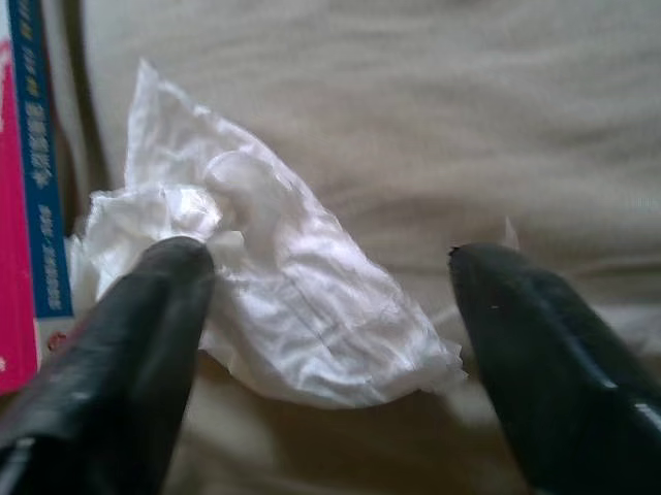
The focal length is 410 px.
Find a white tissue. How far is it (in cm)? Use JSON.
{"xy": [311, 324], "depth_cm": 10.2}
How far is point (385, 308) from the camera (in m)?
0.101
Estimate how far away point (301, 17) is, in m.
0.142
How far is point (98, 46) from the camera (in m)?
0.150
